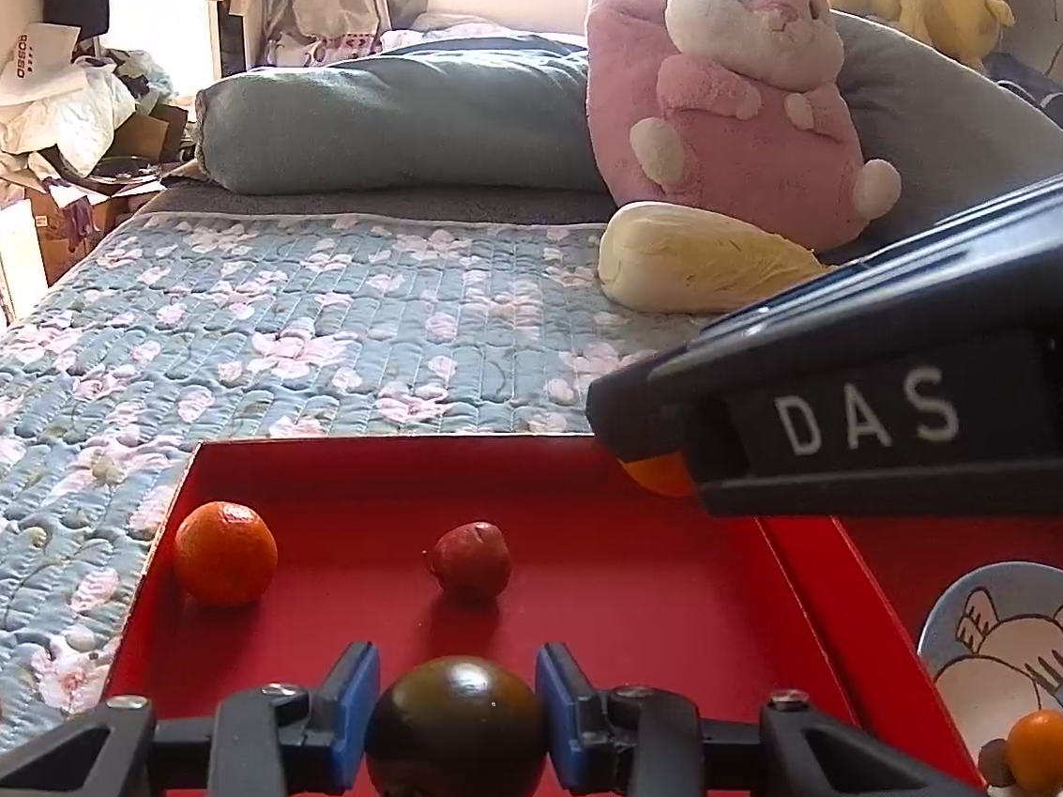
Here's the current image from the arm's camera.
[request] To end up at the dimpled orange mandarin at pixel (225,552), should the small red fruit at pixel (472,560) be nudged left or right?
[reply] left
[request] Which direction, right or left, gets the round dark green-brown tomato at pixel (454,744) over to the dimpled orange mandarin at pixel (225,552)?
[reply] left
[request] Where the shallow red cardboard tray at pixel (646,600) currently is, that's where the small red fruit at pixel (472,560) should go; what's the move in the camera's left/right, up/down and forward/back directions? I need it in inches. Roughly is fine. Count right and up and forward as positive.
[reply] [3, -1, 1]
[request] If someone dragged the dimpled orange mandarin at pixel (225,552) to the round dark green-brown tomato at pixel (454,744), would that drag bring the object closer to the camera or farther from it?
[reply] closer
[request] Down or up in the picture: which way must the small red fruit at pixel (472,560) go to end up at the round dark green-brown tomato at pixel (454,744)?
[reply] down
